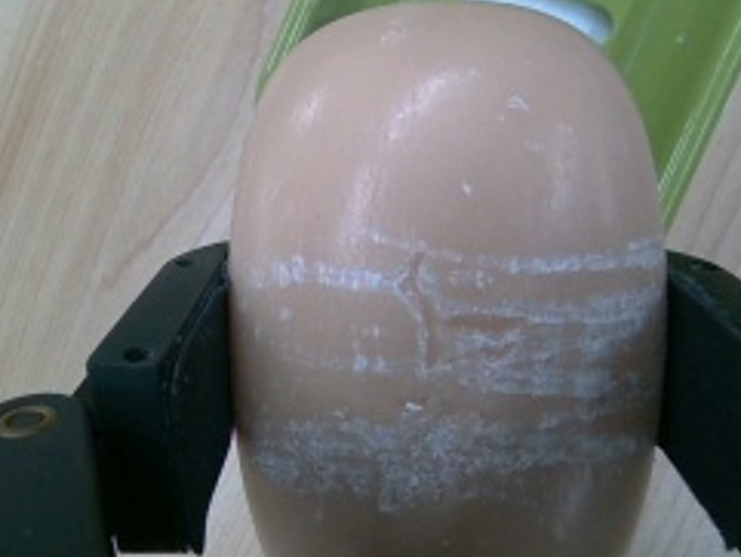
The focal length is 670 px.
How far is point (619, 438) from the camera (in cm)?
7.5
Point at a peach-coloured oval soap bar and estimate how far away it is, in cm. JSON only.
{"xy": [447, 260], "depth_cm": 6.9}
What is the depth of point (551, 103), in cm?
7.2
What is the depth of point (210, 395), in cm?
7.8
